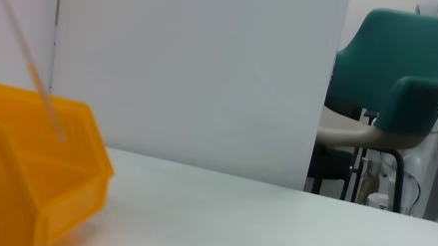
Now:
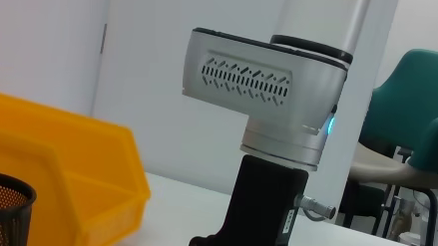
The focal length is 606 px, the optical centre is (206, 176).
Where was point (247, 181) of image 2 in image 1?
moved
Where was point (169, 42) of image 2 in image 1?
[126, 11]
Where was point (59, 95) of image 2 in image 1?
[13, 71]
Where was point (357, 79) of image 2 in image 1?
[320, 42]
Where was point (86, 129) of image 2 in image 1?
[41, 107]
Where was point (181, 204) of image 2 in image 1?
[147, 179]
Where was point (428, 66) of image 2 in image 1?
[391, 26]
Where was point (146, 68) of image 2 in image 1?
[103, 39]
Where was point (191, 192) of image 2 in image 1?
[157, 166]
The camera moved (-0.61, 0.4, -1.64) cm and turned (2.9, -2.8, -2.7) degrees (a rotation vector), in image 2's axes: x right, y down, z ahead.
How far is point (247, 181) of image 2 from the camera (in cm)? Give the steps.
Same point in image 1: it moved, so can't triangulate
Depth ≈ 39.6 cm
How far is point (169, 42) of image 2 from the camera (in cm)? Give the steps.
Same point in image 1: (126, 11)
Lens distortion: small
With the camera's turn undone = (126, 11) rotated by (-2.9, 2.8, 2.7) degrees = (164, 41)
Disparity in x = 164 - 169 = -5 px, too small to triangulate
Depth ≈ 90.0 cm
